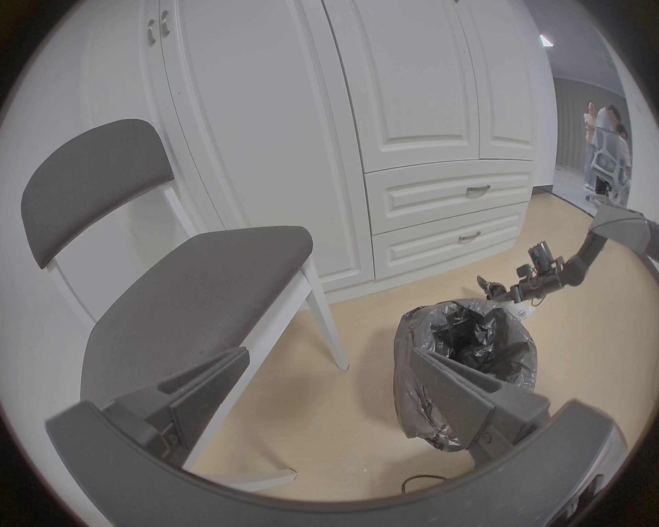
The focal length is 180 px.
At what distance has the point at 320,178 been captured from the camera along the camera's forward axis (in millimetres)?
414

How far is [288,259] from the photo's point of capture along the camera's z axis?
0.193 metres

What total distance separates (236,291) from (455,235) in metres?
0.690

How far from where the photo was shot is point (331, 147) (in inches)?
14.69

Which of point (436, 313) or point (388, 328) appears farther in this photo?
point (388, 328)

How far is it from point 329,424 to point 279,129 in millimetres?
724

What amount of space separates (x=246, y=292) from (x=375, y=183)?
0.416 m

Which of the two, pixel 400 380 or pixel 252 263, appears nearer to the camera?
pixel 252 263

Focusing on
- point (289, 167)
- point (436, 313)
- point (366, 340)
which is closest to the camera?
point (436, 313)

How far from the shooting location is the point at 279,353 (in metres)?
0.565

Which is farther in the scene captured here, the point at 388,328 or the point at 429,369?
the point at 388,328

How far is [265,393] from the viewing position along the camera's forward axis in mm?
454

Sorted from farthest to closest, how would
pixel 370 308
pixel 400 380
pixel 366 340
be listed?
pixel 370 308
pixel 366 340
pixel 400 380

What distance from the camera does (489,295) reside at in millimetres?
460

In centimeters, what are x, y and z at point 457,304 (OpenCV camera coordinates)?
(25.0, 7.9, 29.5)

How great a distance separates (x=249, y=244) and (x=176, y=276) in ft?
0.407

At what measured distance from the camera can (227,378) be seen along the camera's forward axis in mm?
67

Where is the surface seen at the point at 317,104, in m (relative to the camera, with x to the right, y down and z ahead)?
(-0.025, -0.355, 0.311)

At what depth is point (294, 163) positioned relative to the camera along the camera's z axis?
38.5 centimetres

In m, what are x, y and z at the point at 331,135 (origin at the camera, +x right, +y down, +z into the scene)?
(0.006, -0.298, 0.357)

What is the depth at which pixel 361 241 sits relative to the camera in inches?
20.90

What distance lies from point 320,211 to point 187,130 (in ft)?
1.324

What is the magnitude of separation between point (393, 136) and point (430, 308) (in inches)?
16.11
